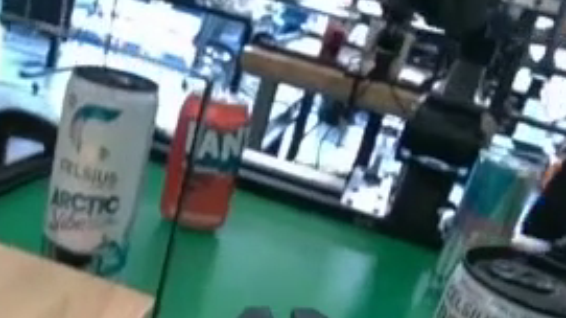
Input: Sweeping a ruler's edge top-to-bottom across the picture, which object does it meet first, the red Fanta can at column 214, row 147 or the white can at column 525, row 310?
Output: the red Fanta can
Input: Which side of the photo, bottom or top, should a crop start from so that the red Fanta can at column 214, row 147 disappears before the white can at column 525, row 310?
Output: top
